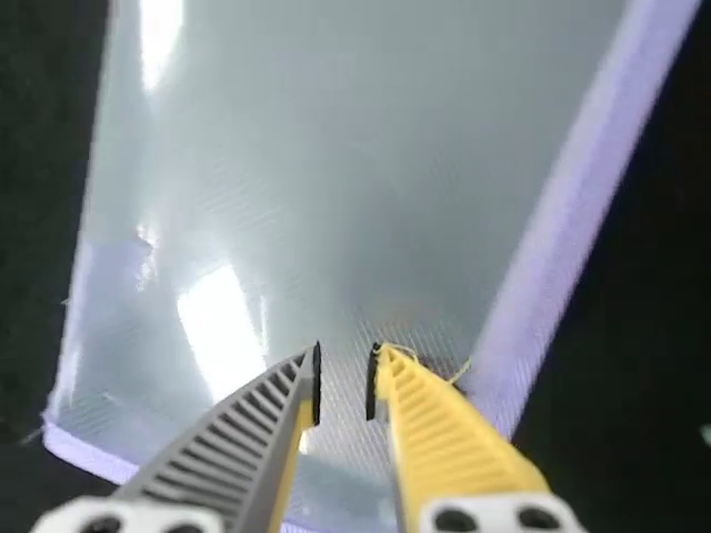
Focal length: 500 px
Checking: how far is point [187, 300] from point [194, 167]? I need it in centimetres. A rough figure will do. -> About 5 cm.
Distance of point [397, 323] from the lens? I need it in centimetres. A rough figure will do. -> About 15 cm.
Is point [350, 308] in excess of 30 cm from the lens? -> No.
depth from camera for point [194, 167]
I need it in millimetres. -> About 178 mm.
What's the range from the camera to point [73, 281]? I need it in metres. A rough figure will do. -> About 0.19 m.
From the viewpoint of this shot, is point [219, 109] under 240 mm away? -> Yes.
